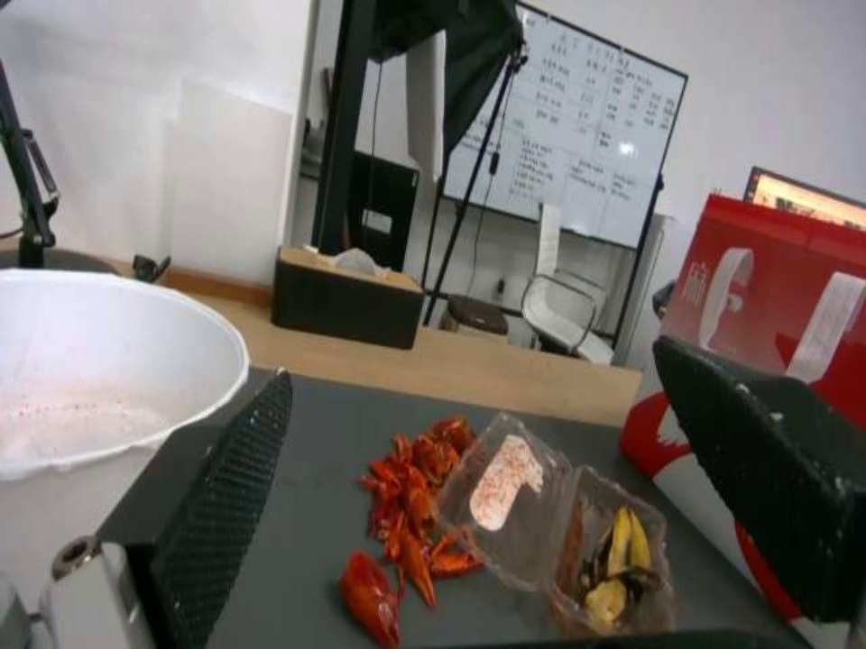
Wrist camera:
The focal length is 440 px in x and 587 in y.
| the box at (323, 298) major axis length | 0.23 m |
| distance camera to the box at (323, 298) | 0.67 m |
